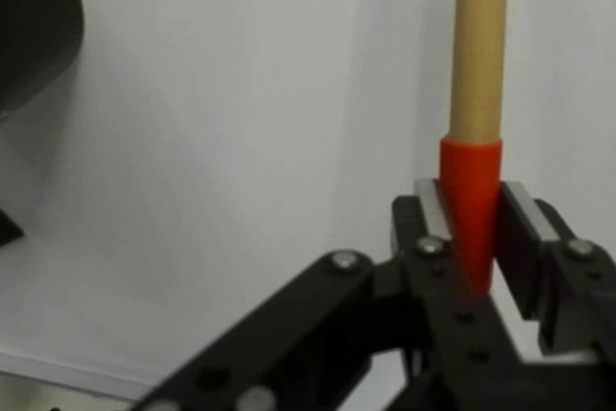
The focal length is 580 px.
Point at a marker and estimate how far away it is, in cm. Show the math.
Location: (477, 73)
Edges: (452, 76), (502, 79)
Size in pixels = sqrt((502 - 452)**2 + (79 - 76)**2) = 50 px
True size ~ 1.3 cm
Depth = focal length * true size / size in pixels = 580 * 1.3 / 50 = 15.1 cm
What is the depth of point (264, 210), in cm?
28.5
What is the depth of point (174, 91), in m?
0.26
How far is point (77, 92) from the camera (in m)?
0.26
